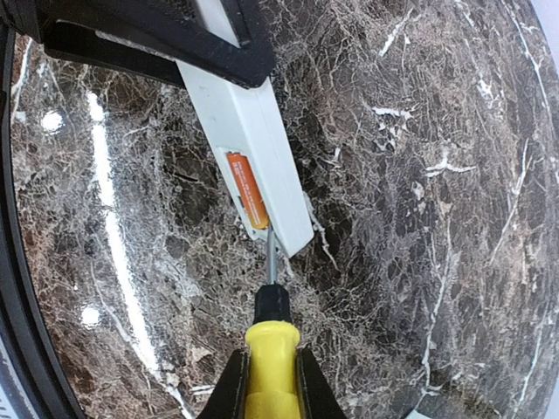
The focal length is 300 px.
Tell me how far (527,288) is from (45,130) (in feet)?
1.775

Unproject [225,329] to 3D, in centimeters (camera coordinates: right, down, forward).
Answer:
(-3.4, 8.9, 21.1)

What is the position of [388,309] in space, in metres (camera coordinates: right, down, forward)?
(0.101, 0.086, 0.236)

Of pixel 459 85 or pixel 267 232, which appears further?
pixel 459 85

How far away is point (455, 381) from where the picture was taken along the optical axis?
26.0cm

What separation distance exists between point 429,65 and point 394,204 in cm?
14.4

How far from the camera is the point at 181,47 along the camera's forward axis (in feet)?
0.244

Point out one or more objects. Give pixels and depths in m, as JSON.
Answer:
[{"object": "screwdriver", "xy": [272, 336], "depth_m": 0.090}, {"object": "seated battery", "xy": [247, 189], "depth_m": 0.138}]

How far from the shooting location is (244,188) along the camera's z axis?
0.138 metres

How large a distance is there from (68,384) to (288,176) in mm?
254

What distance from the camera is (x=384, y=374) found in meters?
0.240

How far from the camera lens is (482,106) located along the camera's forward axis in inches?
9.95

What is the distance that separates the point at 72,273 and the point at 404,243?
26.8 cm

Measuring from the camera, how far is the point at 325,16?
0.714 ft

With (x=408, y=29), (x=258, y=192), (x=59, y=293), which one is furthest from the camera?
(x=408, y=29)

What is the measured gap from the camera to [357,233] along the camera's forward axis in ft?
0.747

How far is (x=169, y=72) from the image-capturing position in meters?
0.117

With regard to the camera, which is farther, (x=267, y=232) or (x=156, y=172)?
(x=156, y=172)
